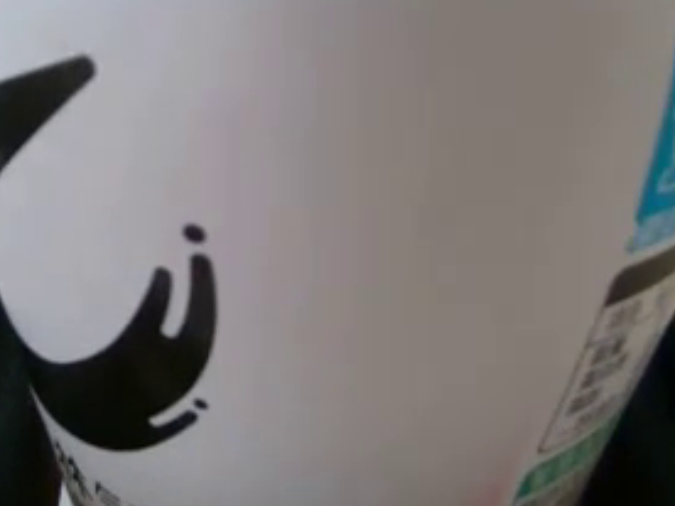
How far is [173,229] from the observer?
0.194 feet

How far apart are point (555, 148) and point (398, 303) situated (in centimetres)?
1.6

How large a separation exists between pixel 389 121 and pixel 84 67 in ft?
0.07

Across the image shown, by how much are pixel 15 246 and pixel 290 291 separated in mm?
25

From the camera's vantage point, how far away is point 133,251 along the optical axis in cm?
6.1

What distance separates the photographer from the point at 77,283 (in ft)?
0.21

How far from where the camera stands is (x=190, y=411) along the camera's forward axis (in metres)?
0.07

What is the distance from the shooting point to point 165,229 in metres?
0.06

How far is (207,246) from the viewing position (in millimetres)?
59

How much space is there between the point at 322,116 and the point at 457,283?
0.02m

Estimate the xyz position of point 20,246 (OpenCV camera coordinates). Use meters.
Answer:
(-0.027, 0.000, 0.066)

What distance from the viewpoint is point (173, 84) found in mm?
53

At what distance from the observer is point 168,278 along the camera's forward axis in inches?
2.42

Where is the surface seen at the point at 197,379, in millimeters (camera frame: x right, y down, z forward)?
(-12, 10, 66)

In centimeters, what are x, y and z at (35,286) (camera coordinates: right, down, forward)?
(-2.7, 0.3, 6.8)

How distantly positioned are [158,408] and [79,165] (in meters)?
0.02

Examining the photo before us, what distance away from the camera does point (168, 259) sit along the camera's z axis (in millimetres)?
60
